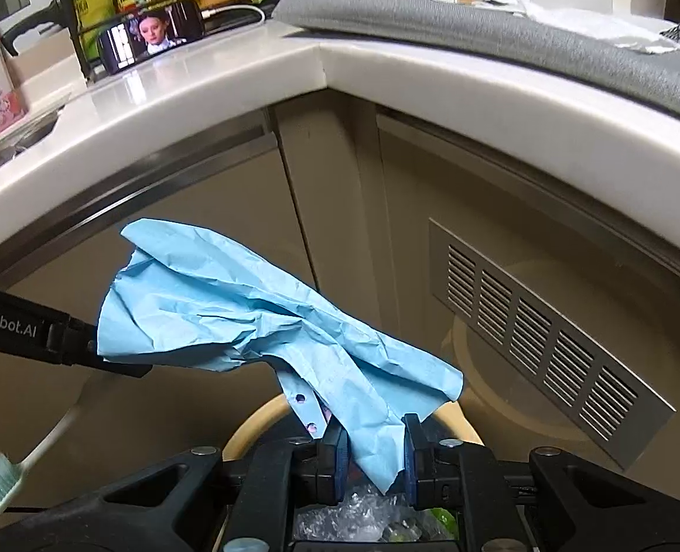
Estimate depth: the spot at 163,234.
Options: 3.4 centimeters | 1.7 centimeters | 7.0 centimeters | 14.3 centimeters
14.3 centimeters
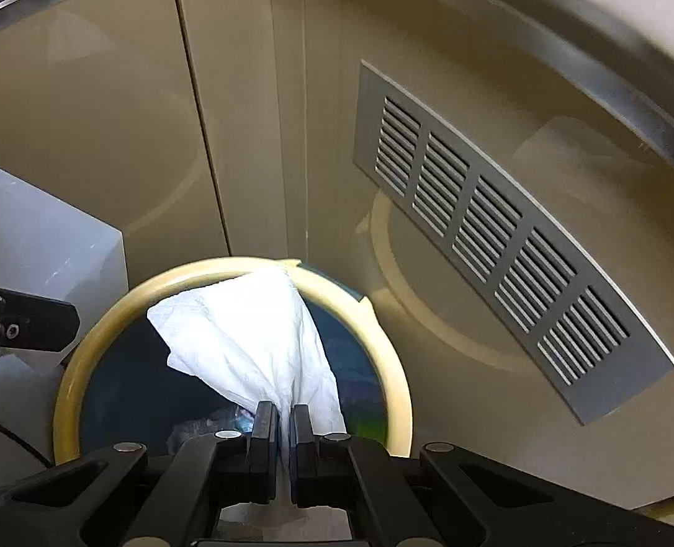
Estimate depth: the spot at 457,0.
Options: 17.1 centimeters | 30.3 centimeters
17.1 centimeters
